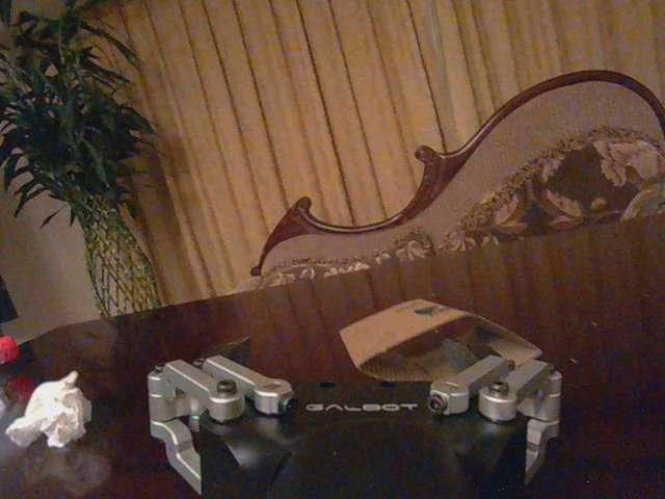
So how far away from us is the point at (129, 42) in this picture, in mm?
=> 2420
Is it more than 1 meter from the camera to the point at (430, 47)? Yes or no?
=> yes
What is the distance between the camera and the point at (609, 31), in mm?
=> 1776
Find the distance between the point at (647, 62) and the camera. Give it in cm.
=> 176.2
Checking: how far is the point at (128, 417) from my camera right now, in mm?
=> 306
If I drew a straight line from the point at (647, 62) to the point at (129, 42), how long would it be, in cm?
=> 270.8
